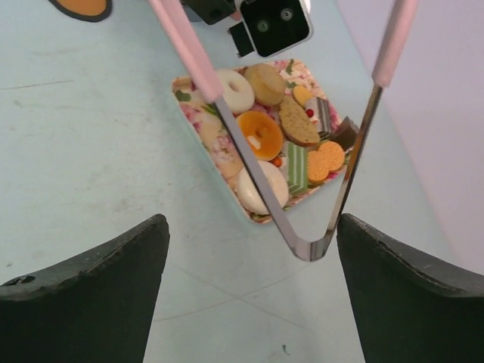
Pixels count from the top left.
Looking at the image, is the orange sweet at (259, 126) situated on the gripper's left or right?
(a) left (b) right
(b) right
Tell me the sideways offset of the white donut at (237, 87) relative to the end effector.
Left 0.020 m.
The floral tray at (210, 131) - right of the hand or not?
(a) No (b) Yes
(a) No
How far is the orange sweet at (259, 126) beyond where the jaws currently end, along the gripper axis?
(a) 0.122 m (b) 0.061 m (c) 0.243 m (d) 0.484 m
(c) 0.243 m
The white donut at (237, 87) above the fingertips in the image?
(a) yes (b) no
(a) yes
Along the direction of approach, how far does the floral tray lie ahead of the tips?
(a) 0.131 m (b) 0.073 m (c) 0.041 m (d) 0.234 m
(d) 0.234 m
